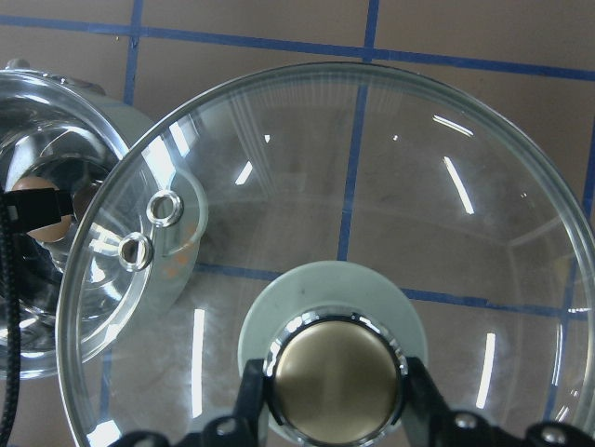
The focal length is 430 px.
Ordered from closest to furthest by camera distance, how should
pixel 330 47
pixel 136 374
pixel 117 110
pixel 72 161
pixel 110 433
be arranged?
pixel 110 433 < pixel 136 374 < pixel 117 110 < pixel 72 161 < pixel 330 47

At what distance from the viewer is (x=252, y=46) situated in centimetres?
43.7

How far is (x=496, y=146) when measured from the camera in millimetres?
203

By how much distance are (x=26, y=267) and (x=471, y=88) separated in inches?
18.43

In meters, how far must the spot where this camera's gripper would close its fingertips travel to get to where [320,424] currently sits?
0.026

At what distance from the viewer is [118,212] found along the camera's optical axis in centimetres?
20.7

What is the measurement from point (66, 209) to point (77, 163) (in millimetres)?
88

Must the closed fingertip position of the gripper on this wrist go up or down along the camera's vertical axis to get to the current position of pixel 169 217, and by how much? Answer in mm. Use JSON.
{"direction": "up", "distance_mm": 62}

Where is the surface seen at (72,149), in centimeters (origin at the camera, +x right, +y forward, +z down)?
(-21.6, 40.0, -6.6)

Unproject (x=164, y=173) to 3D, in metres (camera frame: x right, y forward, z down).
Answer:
(-0.069, 0.212, -0.023)

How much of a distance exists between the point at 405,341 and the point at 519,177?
104 mm

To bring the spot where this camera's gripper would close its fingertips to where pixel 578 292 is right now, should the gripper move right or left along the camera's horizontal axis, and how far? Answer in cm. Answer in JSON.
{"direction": "right", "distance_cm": 11.7}

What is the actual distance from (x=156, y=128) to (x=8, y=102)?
236 millimetres

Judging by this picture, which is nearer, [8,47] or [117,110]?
[117,110]

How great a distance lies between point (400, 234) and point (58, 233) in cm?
30.9

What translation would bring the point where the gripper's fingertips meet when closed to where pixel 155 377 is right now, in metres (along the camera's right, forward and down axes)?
(-0.090, 0.071, 0.024)

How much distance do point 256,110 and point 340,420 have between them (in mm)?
145

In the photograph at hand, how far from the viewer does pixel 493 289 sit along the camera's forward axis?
40.7 centimetres

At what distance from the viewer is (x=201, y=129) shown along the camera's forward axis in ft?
0.688

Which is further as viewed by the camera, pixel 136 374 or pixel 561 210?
pixel 136 374

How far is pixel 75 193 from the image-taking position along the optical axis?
40.8cm

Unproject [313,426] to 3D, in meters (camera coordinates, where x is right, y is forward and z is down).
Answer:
(0.003, 0.135, 0.064)

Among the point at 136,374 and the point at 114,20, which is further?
the point at 114,20

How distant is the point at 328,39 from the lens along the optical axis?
17.04 inches

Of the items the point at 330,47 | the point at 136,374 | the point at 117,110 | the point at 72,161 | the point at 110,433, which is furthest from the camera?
the point at 330,47

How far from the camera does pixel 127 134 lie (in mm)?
327

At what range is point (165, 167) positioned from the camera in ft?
0.691
